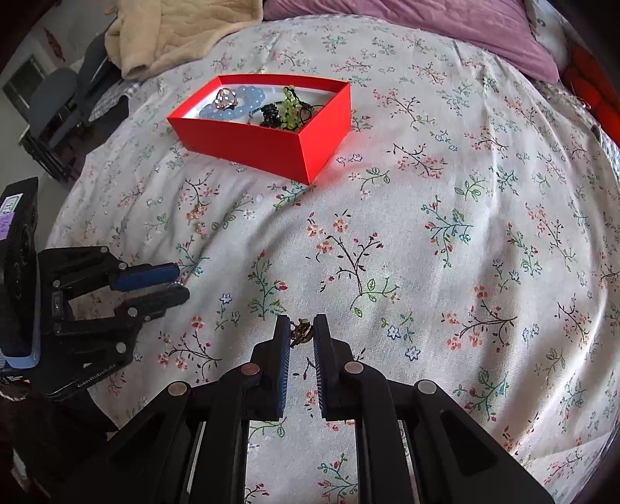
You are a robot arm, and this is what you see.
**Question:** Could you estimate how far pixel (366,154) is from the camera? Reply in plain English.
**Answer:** Estimated at 20.0 cm.

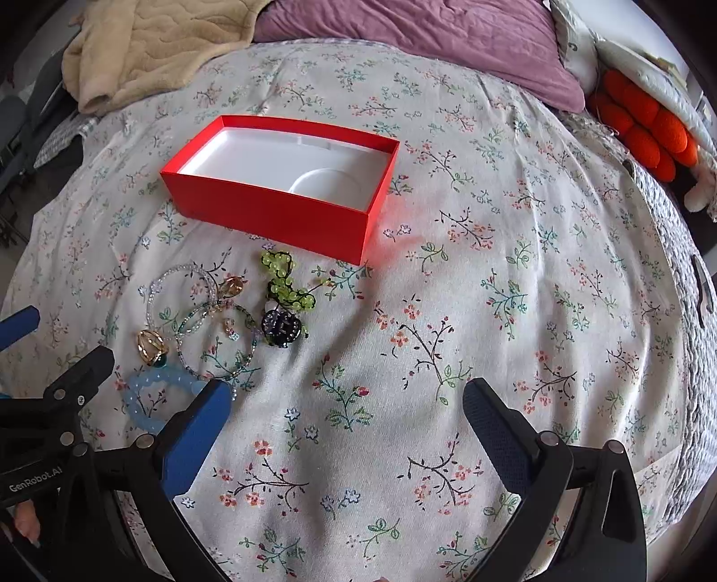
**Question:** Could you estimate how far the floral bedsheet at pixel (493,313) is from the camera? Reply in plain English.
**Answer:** Estimated at 19.2 cm.

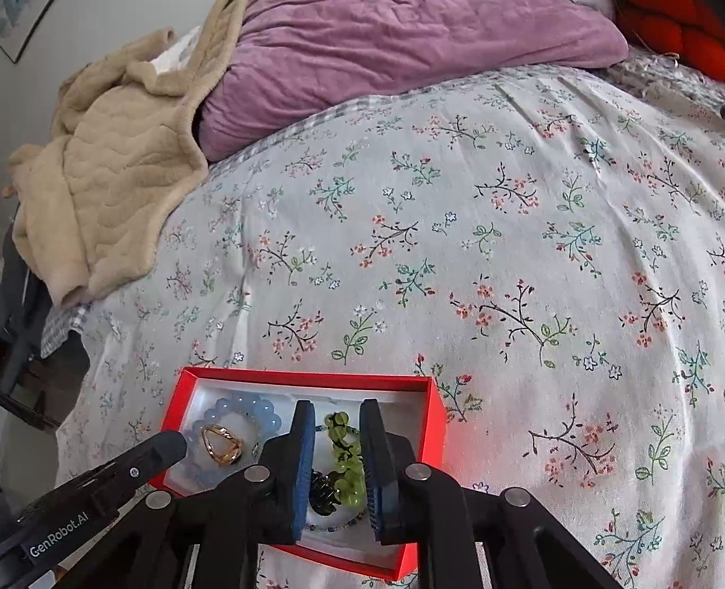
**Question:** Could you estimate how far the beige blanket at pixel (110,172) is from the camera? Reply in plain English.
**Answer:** Estimated at 55.2 cm.

